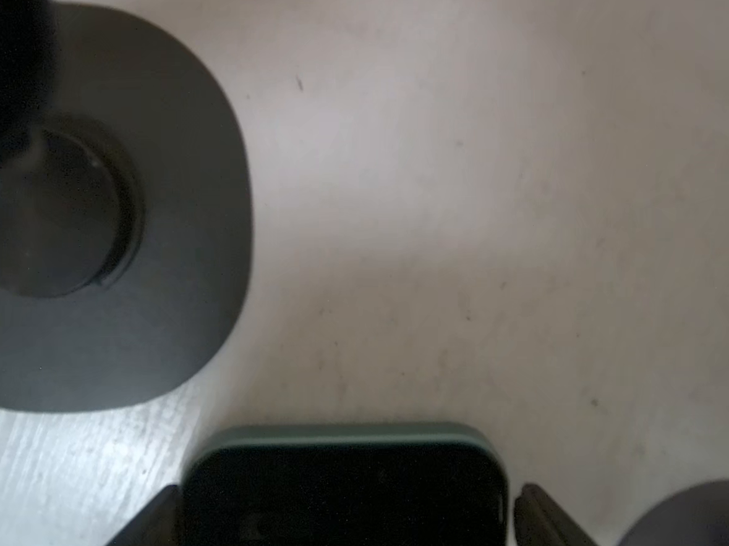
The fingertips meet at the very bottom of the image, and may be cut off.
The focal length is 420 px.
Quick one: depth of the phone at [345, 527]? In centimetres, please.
9.3 cm
